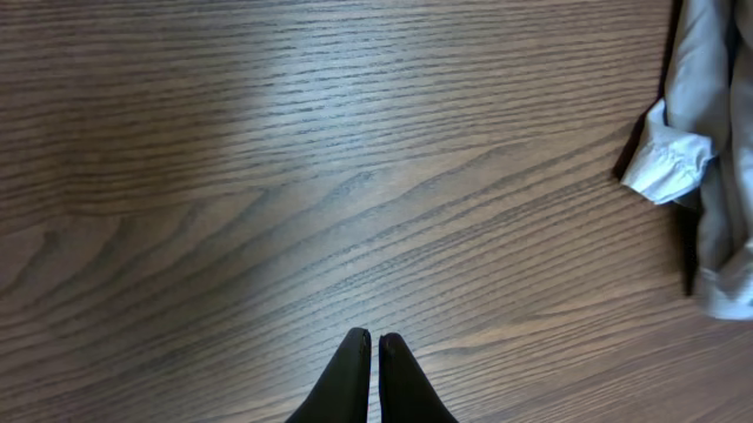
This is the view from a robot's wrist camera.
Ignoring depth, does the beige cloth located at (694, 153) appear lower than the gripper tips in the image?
no
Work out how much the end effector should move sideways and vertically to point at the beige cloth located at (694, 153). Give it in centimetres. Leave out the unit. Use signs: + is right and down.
+20.2, +0.0
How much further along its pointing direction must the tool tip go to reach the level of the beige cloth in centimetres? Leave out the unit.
16.2
